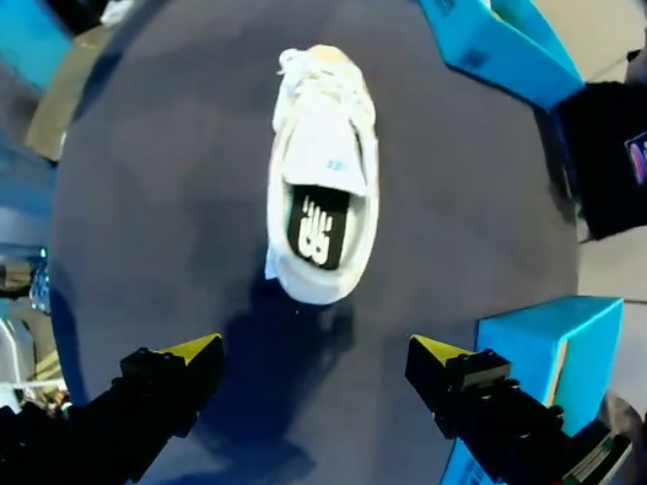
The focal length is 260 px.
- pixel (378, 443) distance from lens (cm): 27
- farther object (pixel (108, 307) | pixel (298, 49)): pixel (298, 49)
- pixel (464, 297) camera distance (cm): 30
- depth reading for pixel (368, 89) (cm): 30
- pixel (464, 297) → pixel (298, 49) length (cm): 41
